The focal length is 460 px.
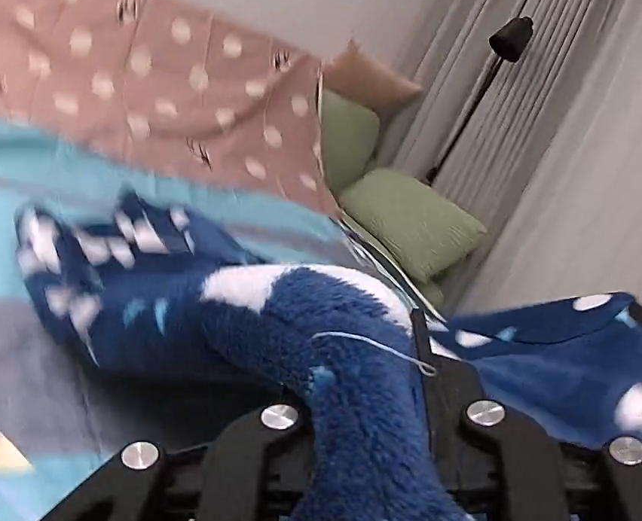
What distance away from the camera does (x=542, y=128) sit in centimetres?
144.7

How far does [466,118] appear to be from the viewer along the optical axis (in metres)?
1.706

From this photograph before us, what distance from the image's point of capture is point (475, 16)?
1.686 meters

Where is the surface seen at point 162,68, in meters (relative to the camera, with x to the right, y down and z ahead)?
(-0.508, -0.575, 1.292)

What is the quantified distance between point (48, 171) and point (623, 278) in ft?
5.037

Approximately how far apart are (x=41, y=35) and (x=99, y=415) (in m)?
1.192

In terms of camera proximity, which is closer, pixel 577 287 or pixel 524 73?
pixel 577 287

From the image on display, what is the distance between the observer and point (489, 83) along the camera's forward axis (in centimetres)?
162.5

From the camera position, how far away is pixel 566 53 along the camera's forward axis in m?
1.361

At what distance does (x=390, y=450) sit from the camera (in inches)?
2.75

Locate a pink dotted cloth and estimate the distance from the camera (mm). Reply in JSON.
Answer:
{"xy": [126, 66], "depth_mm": 1213}

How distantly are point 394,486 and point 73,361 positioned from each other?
367 mm

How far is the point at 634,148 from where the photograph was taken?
1.189 m

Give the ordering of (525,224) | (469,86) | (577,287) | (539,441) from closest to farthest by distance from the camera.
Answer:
1. (539,441)
2. (577,287)
3. (525,224)
4. (469,86)

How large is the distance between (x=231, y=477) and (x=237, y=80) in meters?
1.553

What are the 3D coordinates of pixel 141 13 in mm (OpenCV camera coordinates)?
(-599, -755, 1247)

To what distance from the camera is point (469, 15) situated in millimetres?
1706
